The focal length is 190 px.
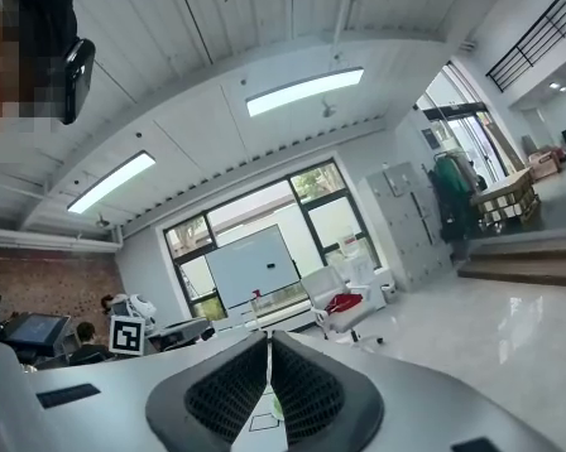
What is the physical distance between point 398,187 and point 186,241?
3512 mm

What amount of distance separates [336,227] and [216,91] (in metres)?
2.58

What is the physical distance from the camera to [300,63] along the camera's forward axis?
153.8cm

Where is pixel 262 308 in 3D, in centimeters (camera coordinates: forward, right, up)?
(271.2, -30.5, -124.9)

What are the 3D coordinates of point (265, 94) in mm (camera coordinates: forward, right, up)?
(1405, -125, 1087)

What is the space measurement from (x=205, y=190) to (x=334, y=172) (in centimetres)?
221.3

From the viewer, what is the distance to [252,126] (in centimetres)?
221.0

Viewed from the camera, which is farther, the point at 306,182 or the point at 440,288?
the point at 306,182

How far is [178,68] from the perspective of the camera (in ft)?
3.70

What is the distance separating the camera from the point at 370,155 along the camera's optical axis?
3.07 meters

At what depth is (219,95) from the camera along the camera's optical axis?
61.61 inches

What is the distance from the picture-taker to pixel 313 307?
5.885 feet

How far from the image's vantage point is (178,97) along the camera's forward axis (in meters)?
1.24

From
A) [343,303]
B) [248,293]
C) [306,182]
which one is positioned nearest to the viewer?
[343,303]

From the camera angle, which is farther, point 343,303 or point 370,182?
point 370,182

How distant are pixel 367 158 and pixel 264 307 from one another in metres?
2.95

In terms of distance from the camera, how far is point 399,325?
176.8 centimetres

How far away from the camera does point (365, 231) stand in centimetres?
310.0

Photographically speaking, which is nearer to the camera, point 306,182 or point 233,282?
point 233,282

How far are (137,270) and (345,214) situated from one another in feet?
12.58

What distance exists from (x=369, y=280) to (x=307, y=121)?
2336 millimetres

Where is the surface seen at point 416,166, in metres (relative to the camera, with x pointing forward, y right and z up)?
(2.710, 2.140, 0.978)

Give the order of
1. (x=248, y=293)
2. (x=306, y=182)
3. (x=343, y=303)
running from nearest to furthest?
(x=343, y=303) < (x=248, y=293) < (x=306, y=182)
